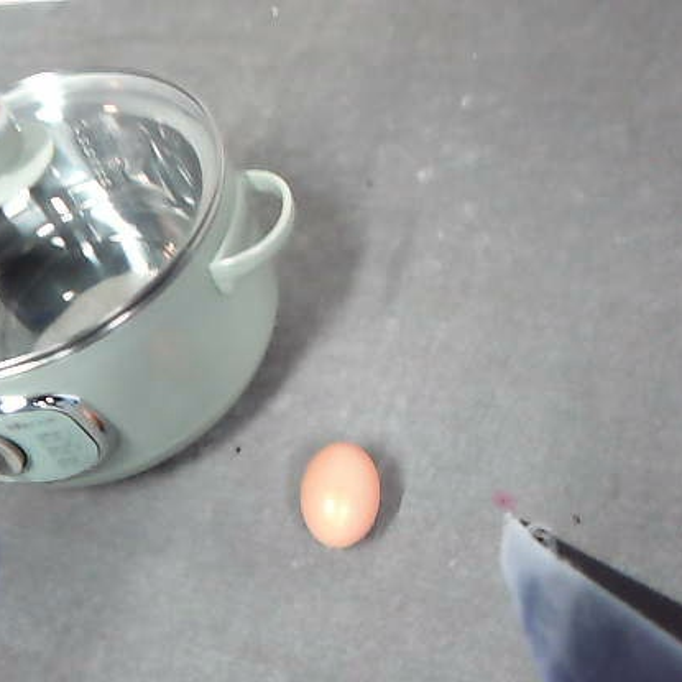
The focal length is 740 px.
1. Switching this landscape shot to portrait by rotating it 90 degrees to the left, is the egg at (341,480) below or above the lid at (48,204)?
above
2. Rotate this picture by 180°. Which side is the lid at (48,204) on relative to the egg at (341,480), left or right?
right
